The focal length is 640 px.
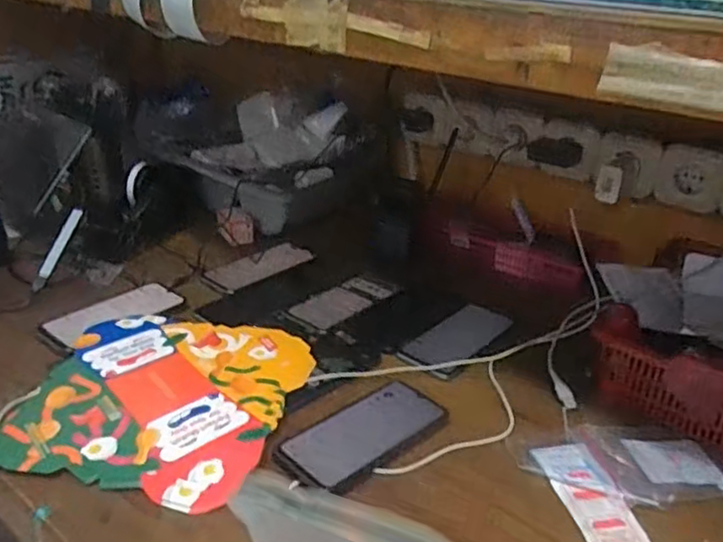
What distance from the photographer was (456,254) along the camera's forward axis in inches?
38.57

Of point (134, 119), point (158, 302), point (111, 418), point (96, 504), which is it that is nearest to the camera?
point (96, 504)

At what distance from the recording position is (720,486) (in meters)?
0.596

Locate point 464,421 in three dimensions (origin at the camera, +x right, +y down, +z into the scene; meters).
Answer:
(0.106, 0.154, 0.659)

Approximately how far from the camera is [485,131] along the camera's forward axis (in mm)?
956

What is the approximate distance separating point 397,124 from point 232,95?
30.9 centimetres

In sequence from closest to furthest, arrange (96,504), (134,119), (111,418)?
1. (96,504)
2. (111,418)
3. (134,119)

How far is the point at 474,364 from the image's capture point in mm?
738

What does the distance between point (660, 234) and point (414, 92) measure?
433 mm

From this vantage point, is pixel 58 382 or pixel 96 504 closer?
pixel 96 504

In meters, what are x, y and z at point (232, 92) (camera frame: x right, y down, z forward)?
(-0.228, -0.316, 1.141)

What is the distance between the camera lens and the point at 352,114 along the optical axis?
105.1cm

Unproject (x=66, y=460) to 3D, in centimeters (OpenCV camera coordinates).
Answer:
(-26.5, 17.1, 57.9)

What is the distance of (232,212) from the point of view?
1.040m

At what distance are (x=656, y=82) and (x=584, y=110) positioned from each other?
43.9 cm

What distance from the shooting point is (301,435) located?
61.7 cm

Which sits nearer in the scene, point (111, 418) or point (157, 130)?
point (111, 418)

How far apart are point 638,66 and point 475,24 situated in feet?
0.447

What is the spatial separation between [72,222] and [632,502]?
0.785m

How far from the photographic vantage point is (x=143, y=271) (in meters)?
0.942

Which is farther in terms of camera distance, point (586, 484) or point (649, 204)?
point (649, 204)

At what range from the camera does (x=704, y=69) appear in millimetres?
439

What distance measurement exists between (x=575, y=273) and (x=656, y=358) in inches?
10.35
